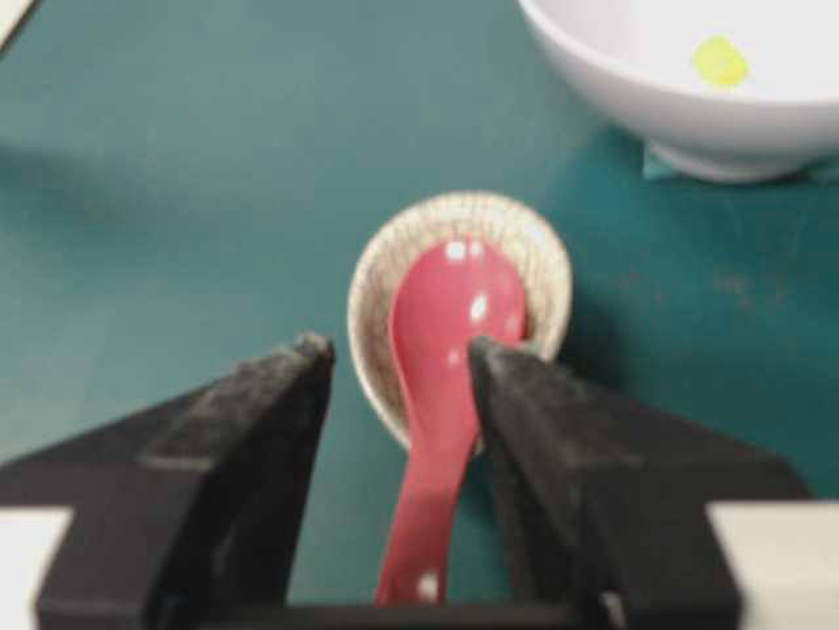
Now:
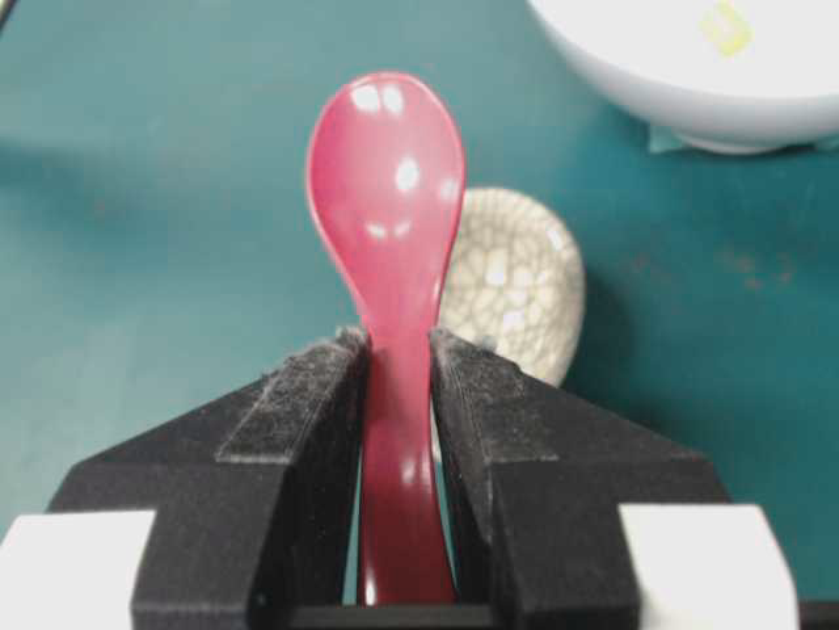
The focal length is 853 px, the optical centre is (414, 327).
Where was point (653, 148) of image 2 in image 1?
[647, 172]
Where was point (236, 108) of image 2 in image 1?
[232, 120]
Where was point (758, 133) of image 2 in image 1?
[753, 144]
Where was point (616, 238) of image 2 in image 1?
[607, 255]
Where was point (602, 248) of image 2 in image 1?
[591, 265]
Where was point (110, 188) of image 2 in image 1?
[97, 188]
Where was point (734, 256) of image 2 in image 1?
[726, 277]
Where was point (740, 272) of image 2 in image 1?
[731, 293]
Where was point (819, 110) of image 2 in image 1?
[815, 118]
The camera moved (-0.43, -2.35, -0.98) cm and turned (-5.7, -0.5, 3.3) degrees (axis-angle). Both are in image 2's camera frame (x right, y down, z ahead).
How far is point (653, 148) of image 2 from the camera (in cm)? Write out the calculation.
In image 1: (647, 172)
Lens distortion: small
With the camera's turn undone = (647, 172) rotated by (5.7, 0.5, -3.3) degrees = (649, 68)
Disparity in y = 68 − 148 = -80 px
Pixels from centre = 68 − 327 = -259 px
Depth = (focal length × move down − pixels from centre × move ahead) / disparity = (853 × (-2.35) − (-259) × (-0.98)) / (-80) = (-2004.55 − 253.82) / (-80) = -2258.37 / (-80) = 28.2 cm
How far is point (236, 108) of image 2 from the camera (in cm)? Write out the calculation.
In image 1: (232, 120)
Lens distortion: small
With the camera's turn undone = (232, 120) rotated by (5.7, 0.5, -3.3) degrees = (220, 39)
Disparity in y = 39 − 108 = -69 px
Pixels from centre = 39 − 327 = -288 px
Depth = (focal length × move down − pixels from centre × move ahead) / disparity = (853 × (-2.35) − (-288) × (-0.98)) / (-69) = (-2004.55 − 282.24) / (-69) = -2286.79 / (-69) = 33.1 cm
